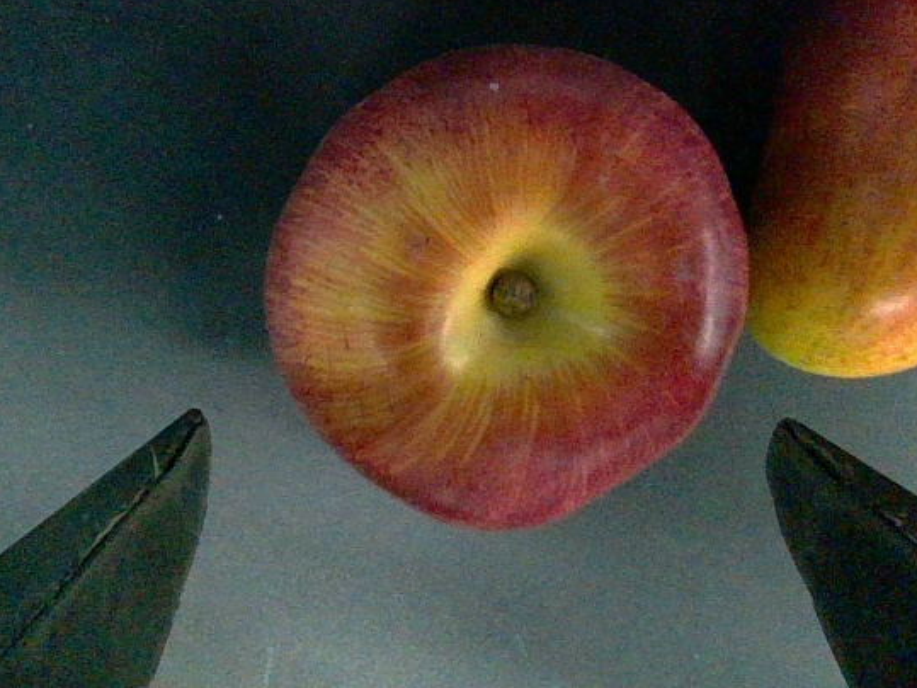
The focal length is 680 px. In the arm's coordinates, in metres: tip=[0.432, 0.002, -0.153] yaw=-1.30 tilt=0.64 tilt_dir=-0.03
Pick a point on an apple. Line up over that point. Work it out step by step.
Apple: at (507, 288)
Spot straight below the gripper: (485, 439)
Gap right in the picture: about 0.001 m
Gap up in the picture: about 0.022 m
Picture right, in the arm's axes = (cos(yaw), sin(yaw)) = (cos(-1.30), sin(-1.30)) = (0.267, -0.964)
Picture up, in the arm's axes = (-sin(yaw), cos(yaw)) = (0.964, 0.267)
Move = gap right * picture right + gap up * picture up = 0.001 * (0.267, -0.964) + 0.022 * (0.964, 0.267) = (0.021, 0.005) m
Target = tip + move = (0.432, 0.002) + (0.021, 0.005) = (0.453, 0.007) m
Length of the move = sqrt(0.021^2 + 0.005^2) = 0.022 m
Lined up to begin with (within 0.02 m)? 0.022 >= 0.02, so no
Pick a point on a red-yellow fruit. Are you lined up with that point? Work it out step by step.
Red-yellow fruit: at (877, 160)
Spot straight below the gripper: (485, 439)
Gap right in the picture: about 0.076 m
Gap up in the picture: about 0.049 m
Picture right, in the arm's axes = (cos(yaw), sin(yaw)) = (cos(-1.30), sin(-1.30)) = (0.267, -0.964)
Picture up, in the arm's axes = (-sin(yaw), cos(yaw)) = (0.964, 0.267)
Move = gap right * picture right + gap up * picture up = 0.076 * (0.267, -0.964) + 0.049 * (0.964, 0.267) = (0.068, -0.060) m
Target = tip + move = (0.432, 0.002) + (0.068, -0.060) = (0.500, -0.058) m
Length of the move = sqrt(0.068^2 + (-0.060)^2) = 0.091 m
Lined up (within 0.02 m)? 0.091 >= 0.02, so no
